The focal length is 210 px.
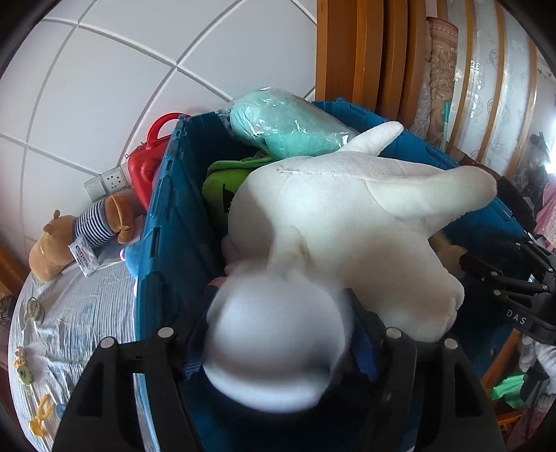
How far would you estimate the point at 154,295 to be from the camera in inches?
4.06

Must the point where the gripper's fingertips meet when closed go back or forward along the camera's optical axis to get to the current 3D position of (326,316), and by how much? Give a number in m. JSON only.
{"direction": "back", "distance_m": 0.036}

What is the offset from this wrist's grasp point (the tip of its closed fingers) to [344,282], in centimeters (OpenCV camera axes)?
(4.2, -0.5, -0.4)

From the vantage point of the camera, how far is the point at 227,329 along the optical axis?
87 millimetres

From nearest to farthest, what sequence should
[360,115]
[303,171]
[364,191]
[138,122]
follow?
[364,191] → [303,171] → [360,115] → [138,122]

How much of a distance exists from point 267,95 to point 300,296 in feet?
0.851

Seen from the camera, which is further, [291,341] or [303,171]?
[303,171]

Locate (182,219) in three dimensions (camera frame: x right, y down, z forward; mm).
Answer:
(-89, -14, 185)

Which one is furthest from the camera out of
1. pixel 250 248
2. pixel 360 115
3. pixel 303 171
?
pixel 360 115

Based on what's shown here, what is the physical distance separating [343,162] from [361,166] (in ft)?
0.053

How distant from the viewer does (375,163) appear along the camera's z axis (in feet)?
0.494

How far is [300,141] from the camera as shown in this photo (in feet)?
0.780

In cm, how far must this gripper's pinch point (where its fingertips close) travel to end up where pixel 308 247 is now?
3.7

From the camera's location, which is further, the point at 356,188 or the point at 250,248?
the point at 250,248

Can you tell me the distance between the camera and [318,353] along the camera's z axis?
8.4cm

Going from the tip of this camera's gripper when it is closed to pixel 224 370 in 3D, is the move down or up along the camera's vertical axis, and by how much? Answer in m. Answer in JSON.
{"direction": "down", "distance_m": 0.022}

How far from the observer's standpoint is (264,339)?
0.085 meters

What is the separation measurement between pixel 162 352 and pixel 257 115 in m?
0.270

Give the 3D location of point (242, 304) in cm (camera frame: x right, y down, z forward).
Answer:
(-1.7, 3.2, 9.6)

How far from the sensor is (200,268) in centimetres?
19.2

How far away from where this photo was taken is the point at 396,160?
0.504 ft

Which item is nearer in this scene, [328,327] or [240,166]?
[328,327]

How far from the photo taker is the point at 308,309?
9.6 centimetres

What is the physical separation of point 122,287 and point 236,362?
1.731 ft

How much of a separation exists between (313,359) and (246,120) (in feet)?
0.954

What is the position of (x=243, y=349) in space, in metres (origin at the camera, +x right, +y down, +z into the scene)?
(-0.015, 0.049, 0.081)

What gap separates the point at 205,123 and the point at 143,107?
0.270 metres
